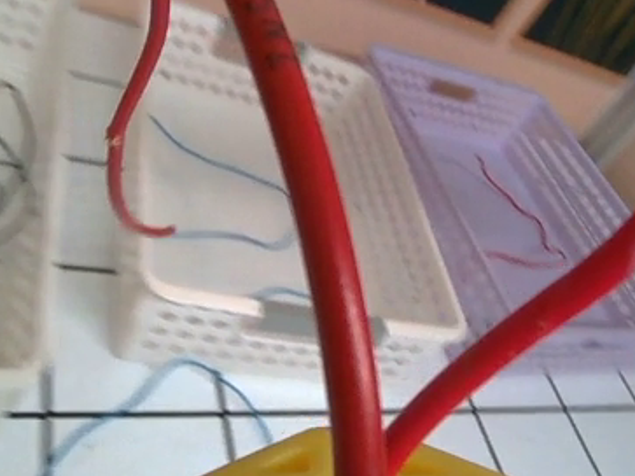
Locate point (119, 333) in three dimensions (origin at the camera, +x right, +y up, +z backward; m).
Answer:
(-0.113, -0.054, -0.400)

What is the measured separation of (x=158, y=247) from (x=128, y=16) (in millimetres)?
279

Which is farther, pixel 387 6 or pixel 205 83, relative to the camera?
pixel 387 6

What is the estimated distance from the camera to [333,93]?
0.621 meters

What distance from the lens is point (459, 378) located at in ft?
0.217

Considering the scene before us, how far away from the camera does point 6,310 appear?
0.383m

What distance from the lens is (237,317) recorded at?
370 mm

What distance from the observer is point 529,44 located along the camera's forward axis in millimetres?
810

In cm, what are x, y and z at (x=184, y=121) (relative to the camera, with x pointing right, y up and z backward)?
(-11.0, 9.7, -57.5)

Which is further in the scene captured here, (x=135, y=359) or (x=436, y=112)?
(x=436, y=112)

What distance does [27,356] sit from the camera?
0.997 ft

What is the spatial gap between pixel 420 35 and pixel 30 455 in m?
0.585

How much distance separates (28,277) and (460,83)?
0.518 m

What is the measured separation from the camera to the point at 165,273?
46.0 centimetres

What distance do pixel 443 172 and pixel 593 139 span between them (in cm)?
35.7

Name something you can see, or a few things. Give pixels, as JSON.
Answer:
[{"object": "red cable", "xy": [307, 193]}]

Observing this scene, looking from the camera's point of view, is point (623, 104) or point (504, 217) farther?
point (623, 104)

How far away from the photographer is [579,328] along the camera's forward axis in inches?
19.69
